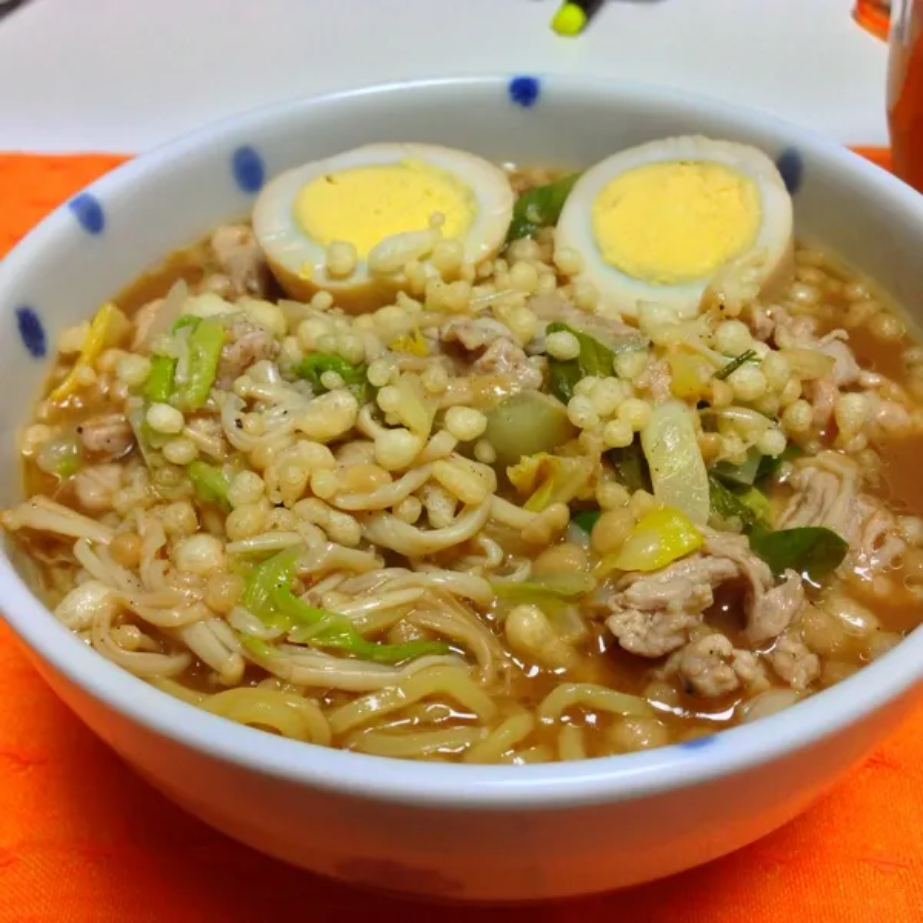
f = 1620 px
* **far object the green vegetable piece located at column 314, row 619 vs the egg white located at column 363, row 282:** The egg white.
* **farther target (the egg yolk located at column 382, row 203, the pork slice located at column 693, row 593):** The egg yolk.
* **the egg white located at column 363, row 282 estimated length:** 2 inches.
